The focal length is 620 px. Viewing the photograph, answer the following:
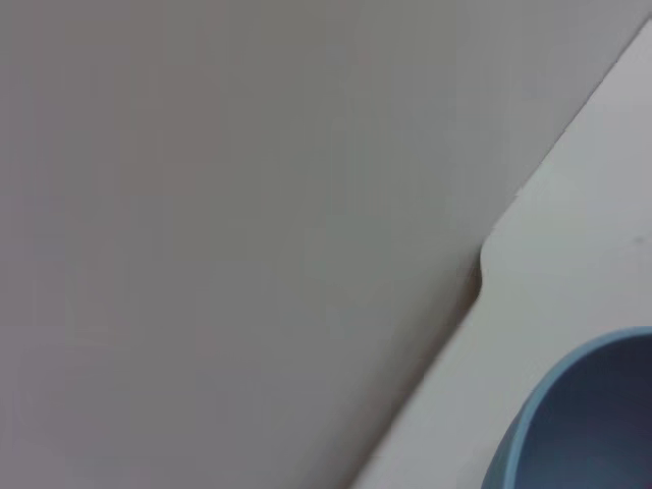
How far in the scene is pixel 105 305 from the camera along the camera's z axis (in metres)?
0.25

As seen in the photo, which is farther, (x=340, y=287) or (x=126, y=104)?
(x=340, y=287)

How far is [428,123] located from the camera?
1.247ft

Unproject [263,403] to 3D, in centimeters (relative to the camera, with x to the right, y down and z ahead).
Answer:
(-3.0, 8.5, 33.6)

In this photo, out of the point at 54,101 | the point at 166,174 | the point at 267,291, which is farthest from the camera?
the point at 267,291

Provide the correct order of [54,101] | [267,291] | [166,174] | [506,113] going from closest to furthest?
1. [54,101]
2. [166,174]
3. [267,291]
4. [506,113]

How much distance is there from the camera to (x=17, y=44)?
0.20 metres

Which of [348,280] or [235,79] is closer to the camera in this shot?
[235,79]

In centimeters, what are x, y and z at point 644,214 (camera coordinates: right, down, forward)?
(22.9, -2.3, 44.3)

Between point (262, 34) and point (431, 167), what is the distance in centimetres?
16.7

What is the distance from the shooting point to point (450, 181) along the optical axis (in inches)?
16.49

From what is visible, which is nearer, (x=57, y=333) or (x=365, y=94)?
(x=57, y=333)

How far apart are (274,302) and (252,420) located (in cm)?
6.7

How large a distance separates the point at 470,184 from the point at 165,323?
253mm

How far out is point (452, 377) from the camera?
1.318 ft

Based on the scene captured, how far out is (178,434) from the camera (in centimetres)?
29.7

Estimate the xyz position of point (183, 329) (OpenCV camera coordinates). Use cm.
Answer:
(-6.1, 3.7, 28.2)

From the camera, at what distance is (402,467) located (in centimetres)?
37.1

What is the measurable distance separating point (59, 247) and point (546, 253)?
13.32 inches

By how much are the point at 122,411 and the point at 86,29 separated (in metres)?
0.16

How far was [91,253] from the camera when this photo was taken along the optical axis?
23.8 centimetres

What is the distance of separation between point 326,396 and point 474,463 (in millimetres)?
92

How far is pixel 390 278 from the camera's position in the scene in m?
0.40
